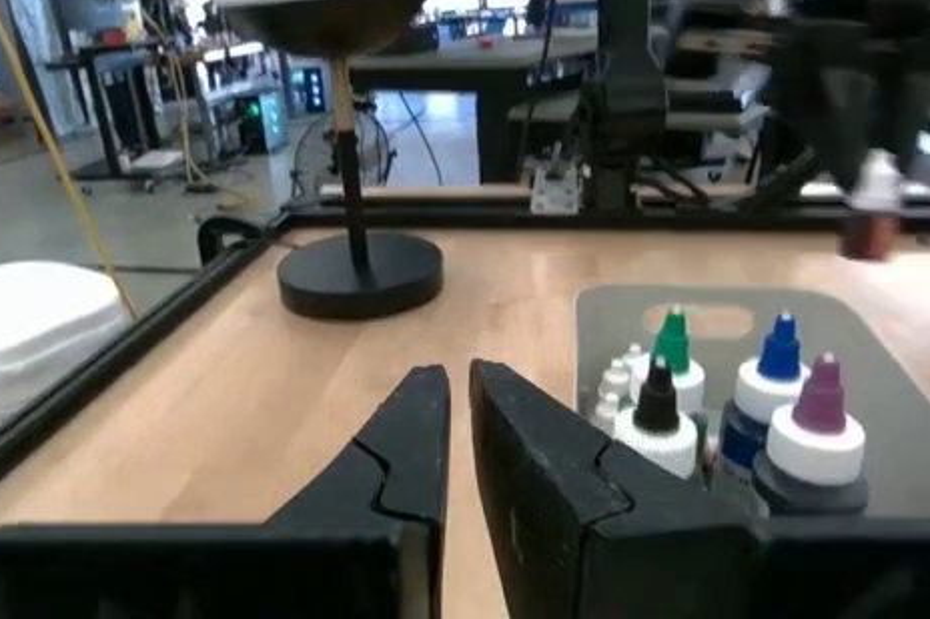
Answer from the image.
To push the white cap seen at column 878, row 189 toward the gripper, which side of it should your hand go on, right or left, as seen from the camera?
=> right
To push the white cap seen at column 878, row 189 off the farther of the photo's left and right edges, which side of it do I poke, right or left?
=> right
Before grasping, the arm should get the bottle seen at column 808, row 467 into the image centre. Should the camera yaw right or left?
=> right
